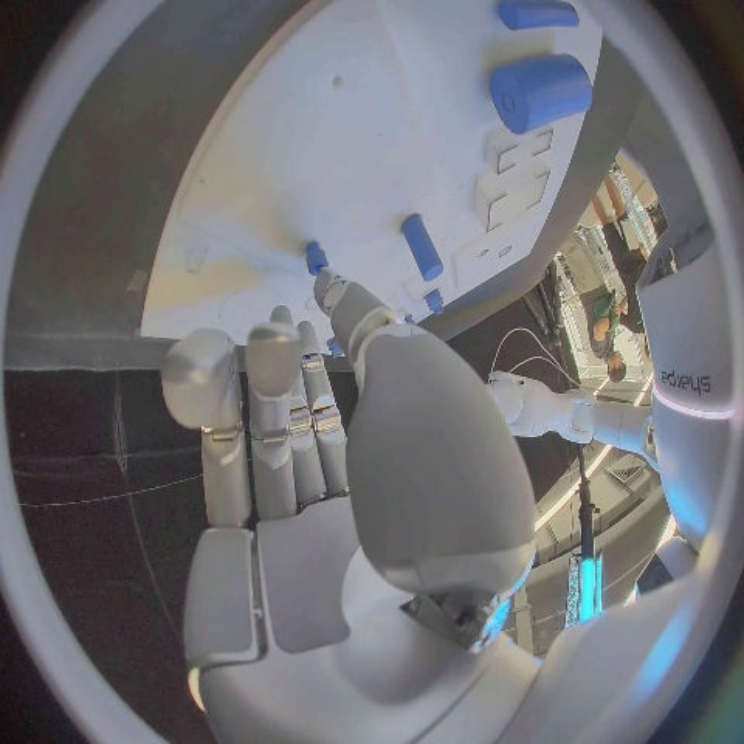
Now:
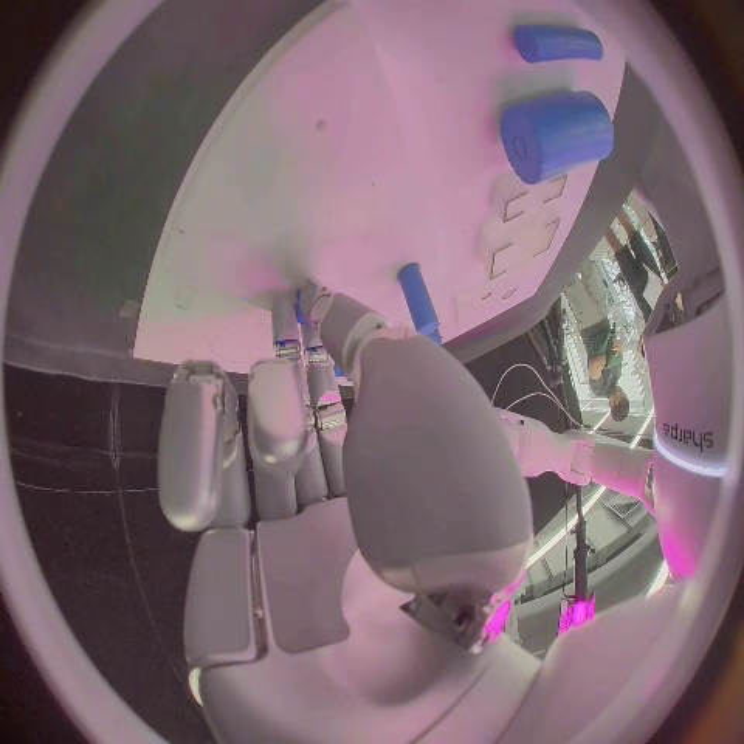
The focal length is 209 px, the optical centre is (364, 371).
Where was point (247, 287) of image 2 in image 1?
[258, 246]
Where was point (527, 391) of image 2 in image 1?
[527, 355]
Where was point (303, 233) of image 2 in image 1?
[314, 187]
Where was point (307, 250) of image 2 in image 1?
[317, 205]
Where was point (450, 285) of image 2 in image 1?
[449, 241]
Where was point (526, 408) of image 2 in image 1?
[526, 371]
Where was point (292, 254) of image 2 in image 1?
[303, 210]
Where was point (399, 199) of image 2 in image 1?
[401, 153]
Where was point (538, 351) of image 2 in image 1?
[535, 315]
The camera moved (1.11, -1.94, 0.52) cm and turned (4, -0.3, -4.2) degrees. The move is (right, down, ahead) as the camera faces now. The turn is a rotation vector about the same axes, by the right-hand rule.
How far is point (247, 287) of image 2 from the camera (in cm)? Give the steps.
In image 1: (258, 246)
Lens distortion: too large to triangulate
Depth ≈ 11.9 cm
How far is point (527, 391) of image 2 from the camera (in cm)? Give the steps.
In image 1: (527, 355)
Lens distortion: too large to triangulate
Depth ≈ 62.4 cm
